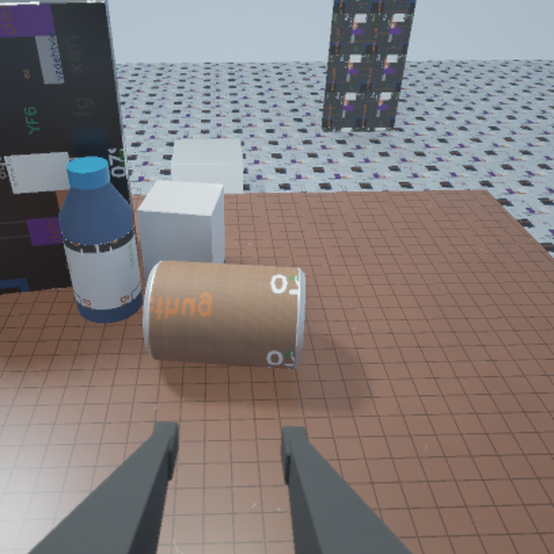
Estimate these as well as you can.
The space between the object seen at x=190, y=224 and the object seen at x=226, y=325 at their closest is 1.4 inches.
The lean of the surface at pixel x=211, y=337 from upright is 12 degrees.
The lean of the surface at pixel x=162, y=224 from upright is 0 degrees.
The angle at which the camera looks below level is 35 degrees.
